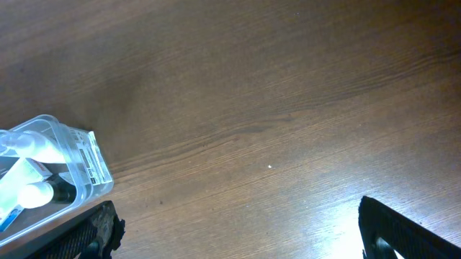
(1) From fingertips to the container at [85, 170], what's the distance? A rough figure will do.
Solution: The container at [85, 170] sits 311 millimeters from the gripper's fingertips.
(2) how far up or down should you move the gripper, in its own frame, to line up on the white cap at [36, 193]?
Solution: In the tool frame, the vertical correction needed to align with the white cap at [36, 193] is 120 millimeters down.
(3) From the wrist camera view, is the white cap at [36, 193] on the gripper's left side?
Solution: Yep
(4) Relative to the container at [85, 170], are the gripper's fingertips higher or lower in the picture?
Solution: The gripper's fingertips are lower in the picture.
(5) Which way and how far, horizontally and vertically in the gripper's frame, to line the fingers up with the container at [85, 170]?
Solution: To line the gripper up with the container at [85, 170] in its own frame, it should move 204 millimeters left and 119 millimeters down.
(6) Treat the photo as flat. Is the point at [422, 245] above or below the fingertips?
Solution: The point at [422, 245] appears below the fingertips in the photo.
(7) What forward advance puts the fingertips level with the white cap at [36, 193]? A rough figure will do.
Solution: The remaining forward travel before the fingers are even with the white cap at [36, 193] is 151 millimeters.
